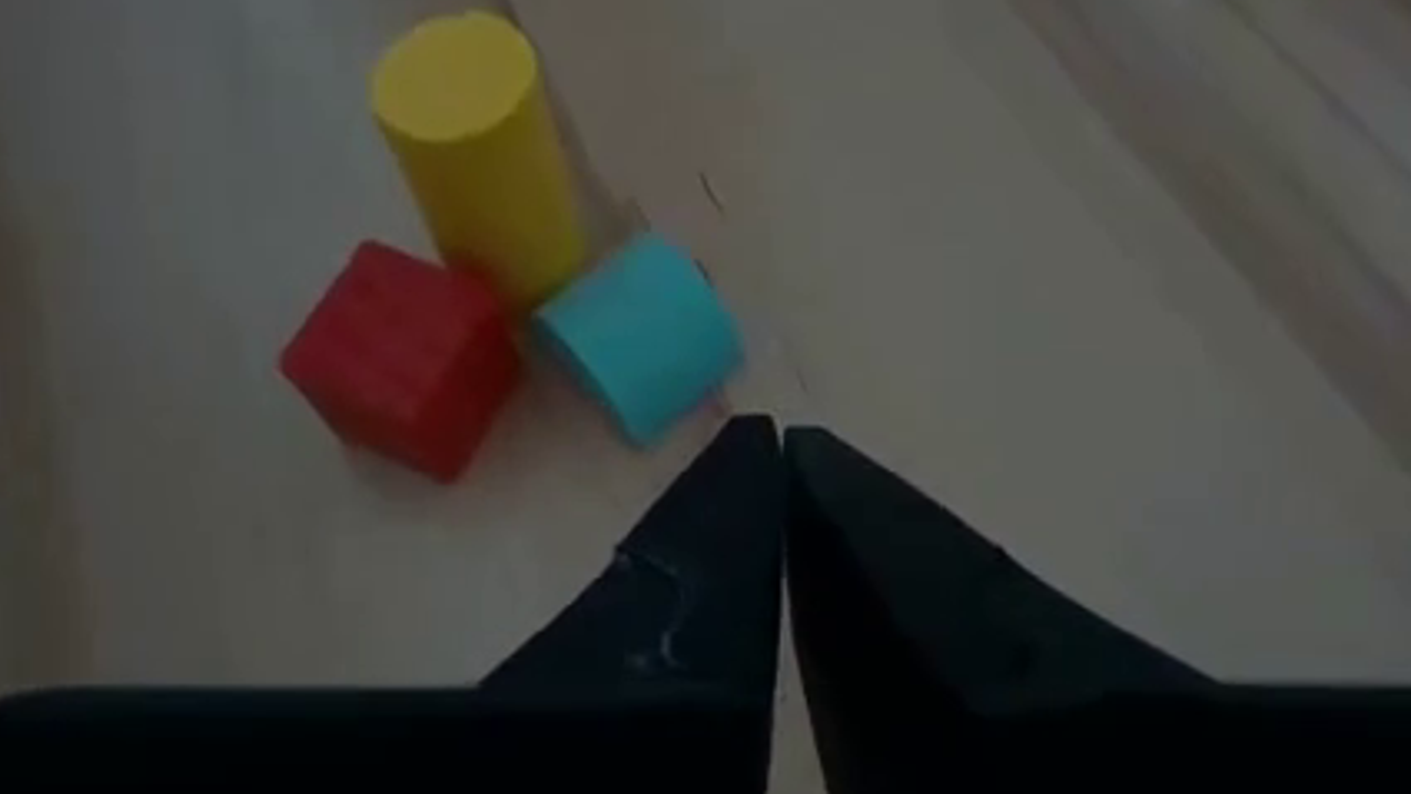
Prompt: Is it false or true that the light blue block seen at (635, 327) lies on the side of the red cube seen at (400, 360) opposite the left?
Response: true

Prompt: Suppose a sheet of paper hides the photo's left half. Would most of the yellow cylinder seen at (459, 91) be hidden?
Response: yes

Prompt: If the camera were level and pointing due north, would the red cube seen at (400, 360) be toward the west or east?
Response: west

